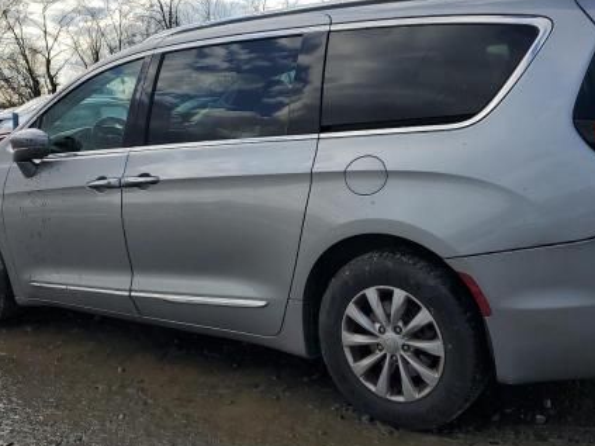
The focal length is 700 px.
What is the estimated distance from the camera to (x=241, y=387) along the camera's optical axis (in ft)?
11.7

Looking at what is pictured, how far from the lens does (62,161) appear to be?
161 inches

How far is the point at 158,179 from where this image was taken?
3.54 m

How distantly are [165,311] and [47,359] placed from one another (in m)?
0.96

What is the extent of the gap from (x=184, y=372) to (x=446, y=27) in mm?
2229

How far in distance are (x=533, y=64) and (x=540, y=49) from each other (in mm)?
60

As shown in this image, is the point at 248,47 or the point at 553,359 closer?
the point at 553,359

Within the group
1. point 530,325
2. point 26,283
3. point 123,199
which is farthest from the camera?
point 26,283

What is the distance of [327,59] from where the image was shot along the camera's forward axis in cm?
314

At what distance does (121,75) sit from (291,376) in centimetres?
190

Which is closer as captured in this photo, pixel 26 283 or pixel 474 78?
pixel 474 78

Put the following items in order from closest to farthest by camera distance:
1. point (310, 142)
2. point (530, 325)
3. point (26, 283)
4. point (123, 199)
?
point (530, 325)
point (310, 142)
point (123, 199)
point (26, 283)

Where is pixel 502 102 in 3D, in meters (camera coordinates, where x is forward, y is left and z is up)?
(2.59, -0.77, 0.45)

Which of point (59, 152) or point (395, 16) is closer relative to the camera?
point (395, 16)

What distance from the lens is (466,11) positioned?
9.17 ft

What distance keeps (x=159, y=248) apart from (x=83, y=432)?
93cm

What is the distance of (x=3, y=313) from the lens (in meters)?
4.65

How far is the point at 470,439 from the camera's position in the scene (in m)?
2.86

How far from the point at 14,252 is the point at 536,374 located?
3.20 metres

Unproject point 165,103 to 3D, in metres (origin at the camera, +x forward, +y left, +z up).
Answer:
(3.70, 0.68, 0.62)

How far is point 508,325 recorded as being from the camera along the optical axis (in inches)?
102

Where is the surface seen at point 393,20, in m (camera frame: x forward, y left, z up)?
(2.99, -0.41, 0.87)

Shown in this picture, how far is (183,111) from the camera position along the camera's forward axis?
142 inches
